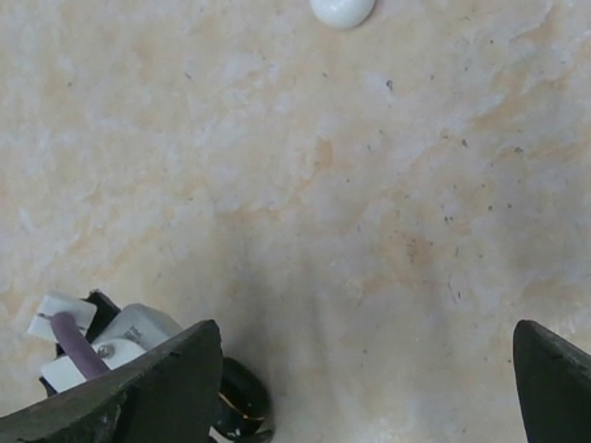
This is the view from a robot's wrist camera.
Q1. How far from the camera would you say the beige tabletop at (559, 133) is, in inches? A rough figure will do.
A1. 10 in

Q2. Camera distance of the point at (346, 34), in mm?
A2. 334 mm

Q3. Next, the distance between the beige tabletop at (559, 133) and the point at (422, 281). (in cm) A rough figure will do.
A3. 11 cm

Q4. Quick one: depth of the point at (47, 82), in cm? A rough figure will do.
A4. 50 cm

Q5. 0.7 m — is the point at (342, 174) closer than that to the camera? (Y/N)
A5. Y

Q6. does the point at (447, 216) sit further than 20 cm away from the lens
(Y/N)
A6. Y

